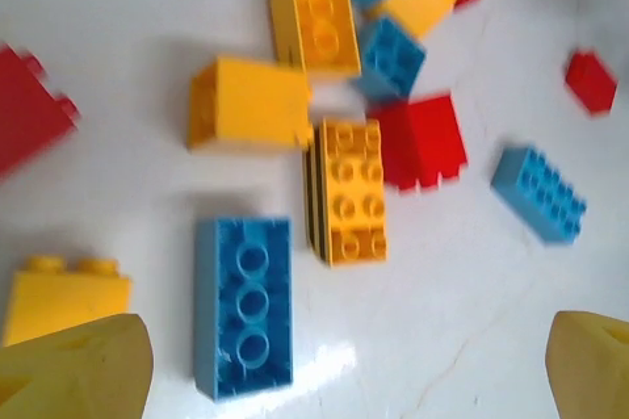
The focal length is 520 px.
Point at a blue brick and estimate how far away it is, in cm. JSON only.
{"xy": [243, 306], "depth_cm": 19.6}
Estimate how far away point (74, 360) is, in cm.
7.4
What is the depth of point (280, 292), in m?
0.200
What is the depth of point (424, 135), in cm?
24.4
